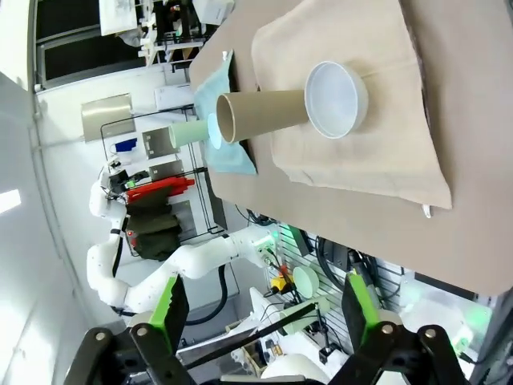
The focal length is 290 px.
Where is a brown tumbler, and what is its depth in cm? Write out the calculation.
Pixel: (264, 112)
Edges: (257, 91), (265, 133)
Size in pixels = sqrt((265 - 257)^2 + (133 - 91)^2) = 43 px
Physical size ≈ 7.4 cm
Depth = focal length * physical size / size in pixels = 290 * 7.4 / 43 = 49.9 cm
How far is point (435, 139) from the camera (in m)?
0.317
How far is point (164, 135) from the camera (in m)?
4.132
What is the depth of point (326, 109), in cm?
43.4
